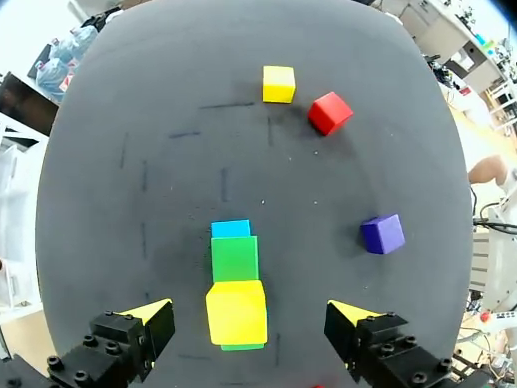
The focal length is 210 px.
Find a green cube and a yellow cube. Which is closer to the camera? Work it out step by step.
Green cube: at (235, 254), depth ≈ 13.3 cm
Yellow cube: at (280, 86), depth ≈ 16.9 cm
Comparison: 13.3 < 16.9
Answer: green cube
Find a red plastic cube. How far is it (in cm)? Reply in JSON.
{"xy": [329, 114], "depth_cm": 16.5}
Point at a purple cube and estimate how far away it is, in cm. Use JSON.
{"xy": [382, 232], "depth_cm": 16.1}
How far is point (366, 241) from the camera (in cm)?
18.7
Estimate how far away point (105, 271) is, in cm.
19.1
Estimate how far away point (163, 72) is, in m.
0.203
